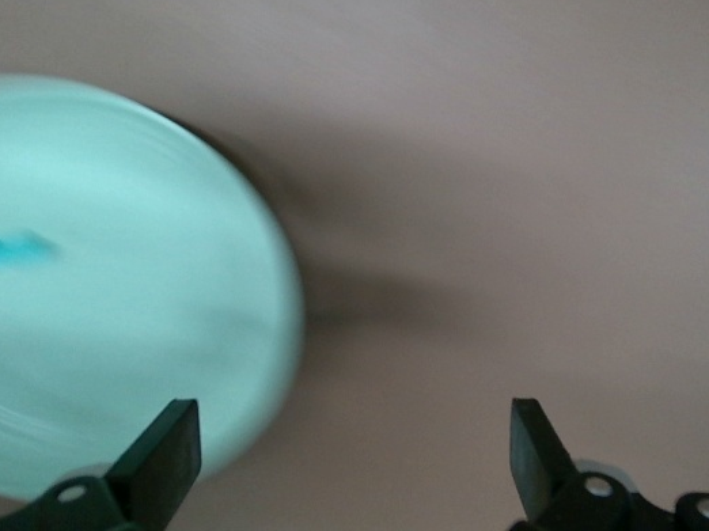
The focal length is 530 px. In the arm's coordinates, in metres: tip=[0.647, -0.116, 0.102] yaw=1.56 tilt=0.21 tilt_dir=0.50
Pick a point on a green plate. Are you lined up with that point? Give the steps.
Green plate: pixel (114, 287)
Going straight down, the gripper lands at: (347, 278)
Error right in the image ~ -0.112 m
Error up in the image ~ 0.004 m
Image right, in the arm's axes = (cos(yaw), sin(yaw)) = (cos(1.56), sin(1.56)) = (0.011, 1.000)
Image up, in the arm's axes = (-sin(yaw), cos(yaw)) = (-1.000, 0.011)
Move = error right * image right + error up * image up = -0.112 * (0.011, 1.000) + 0.004 * (-1.000, 0.011) = (-0.005, -0.112) m
Target = tip + move = (0.647, -0.116) + (-0.005, -0.112) = (0.642, -0.228) m
Length of the move = sqrt((-0.005)**2 + (-0.112)**2) = 0.112 m
Lined up (within 0.02 m)? 0.112 >= 0.02, so no
